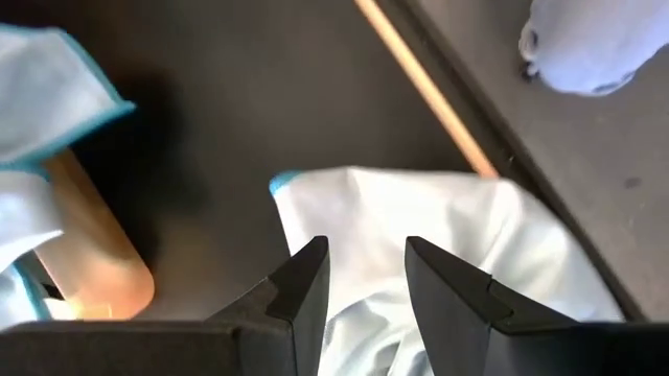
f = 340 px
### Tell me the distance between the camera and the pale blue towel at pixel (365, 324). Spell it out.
nineteen centimetres

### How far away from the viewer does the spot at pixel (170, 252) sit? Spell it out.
twenty-four centimetres

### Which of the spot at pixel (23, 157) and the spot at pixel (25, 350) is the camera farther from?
the spot at pixel (23, 157)

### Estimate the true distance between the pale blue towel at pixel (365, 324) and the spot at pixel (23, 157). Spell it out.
twenty-one centimetres

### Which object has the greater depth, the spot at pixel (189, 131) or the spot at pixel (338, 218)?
the spot at pixel (189, 131)

